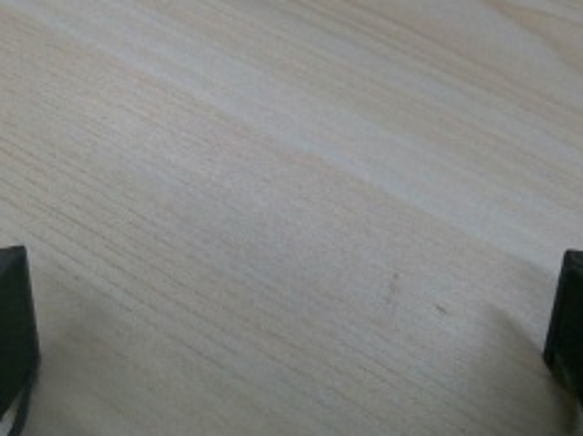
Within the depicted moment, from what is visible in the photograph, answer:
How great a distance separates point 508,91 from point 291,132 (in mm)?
54

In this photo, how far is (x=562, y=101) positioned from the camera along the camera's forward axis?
133 mm

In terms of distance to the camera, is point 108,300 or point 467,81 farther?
point 467,81

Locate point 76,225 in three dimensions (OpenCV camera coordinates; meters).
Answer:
(-0.045, 0.002, 0.108)

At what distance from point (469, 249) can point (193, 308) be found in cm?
5.8

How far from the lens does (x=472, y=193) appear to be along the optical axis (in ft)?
0.391

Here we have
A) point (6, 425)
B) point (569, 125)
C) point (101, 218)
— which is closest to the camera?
point (6, 425)

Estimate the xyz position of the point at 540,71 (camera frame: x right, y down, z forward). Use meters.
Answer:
(0.061, -0.036, 0.137)

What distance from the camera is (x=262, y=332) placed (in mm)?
101

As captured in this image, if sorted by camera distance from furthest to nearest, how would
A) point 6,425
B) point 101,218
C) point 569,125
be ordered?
1. point 569,125
2. point 101,218
3. point 6,425

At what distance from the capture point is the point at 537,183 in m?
0.122

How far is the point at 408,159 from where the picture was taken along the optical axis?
12.2 cm

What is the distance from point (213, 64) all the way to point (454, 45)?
6.1 centimetres

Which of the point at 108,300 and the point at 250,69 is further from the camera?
the point at 250,69

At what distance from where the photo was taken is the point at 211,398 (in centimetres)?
9.4

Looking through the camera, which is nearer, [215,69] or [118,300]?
[118,300]

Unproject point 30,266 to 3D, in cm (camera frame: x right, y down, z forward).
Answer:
(-5.3, 1.0, 10.2)

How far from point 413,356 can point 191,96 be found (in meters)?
0.076

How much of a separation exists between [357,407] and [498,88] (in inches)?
3.32

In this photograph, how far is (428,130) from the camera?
0.414 ft

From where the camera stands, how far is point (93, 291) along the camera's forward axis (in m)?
0.102

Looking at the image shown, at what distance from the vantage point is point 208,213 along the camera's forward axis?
0.112m

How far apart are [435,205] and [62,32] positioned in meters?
0.102
